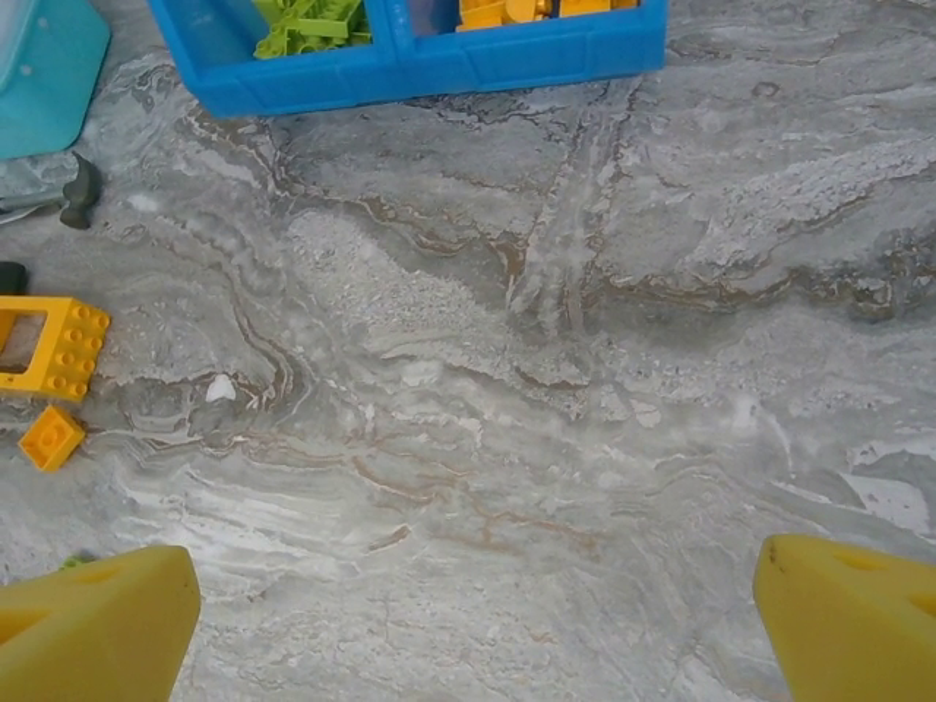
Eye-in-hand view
Prompt: Would you say the blue tray at 417,57 is less than 20 inches from the gripper's fingertips? Yes or no?
Response: yes

